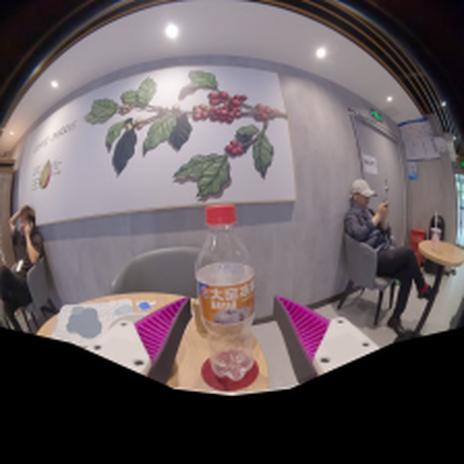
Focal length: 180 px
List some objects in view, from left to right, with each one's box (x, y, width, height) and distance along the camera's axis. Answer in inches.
1. coffee plant wall picture: [27, 66, 269, 152]; 43.7 in
2. round wooden table: [37, 292, 232, 102]; 10.9 in
3. gray chair: [112, 247, 87, 51]; 41.8 in
4. clear plastic bottle: [195, 205, 60, 176]; 6.3 in
5. red round coaster: [201, 358, 58, 34]; 7.7 in
6. gray chair: [338, 234, 58, 91]; 45.4 in
7. beige baseball cap: [350, 178, 27, 19]; 51.6 in
8. white paper sheet: [363, 153, 14, 21]; 59.8 in

